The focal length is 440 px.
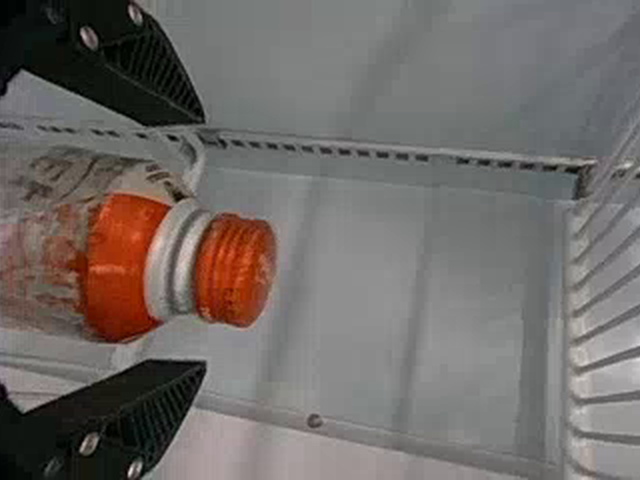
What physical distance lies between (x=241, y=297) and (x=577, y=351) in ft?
0.683

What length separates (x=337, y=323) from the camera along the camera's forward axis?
31.1 centimetres

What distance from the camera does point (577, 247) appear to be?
26.3 centimetres

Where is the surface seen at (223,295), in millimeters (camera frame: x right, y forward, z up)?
(-29, 135, -17)

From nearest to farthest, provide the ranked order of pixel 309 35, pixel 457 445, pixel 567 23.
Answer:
pixel 567 23, pixel 309 35, pixel 457 445

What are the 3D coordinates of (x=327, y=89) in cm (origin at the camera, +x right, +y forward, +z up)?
(0.5, 25.8, 9.0)

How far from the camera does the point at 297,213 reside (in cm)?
34.8

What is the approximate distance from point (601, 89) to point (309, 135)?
0.180m

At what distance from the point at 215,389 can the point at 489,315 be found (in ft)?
0.653

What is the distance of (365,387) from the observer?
0.959 ft

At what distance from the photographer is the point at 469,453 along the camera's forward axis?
261 mm

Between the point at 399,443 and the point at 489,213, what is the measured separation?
17.0cm

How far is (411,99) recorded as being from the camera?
24.8 centimetres

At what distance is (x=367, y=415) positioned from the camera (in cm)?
28.7

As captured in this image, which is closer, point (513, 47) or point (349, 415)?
point (513, 47)

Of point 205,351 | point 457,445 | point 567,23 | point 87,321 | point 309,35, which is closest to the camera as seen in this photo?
point 87,321

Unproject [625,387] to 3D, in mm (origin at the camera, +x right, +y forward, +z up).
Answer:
(185, 247, -90)

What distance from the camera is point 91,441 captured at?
10.9 centimetres

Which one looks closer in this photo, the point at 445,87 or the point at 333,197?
the point at 445,87

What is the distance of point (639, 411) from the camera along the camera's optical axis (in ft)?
0.799

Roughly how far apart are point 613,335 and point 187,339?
29.3 centimetres

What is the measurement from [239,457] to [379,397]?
9.5 cm

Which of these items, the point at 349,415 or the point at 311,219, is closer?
the point at 349,415
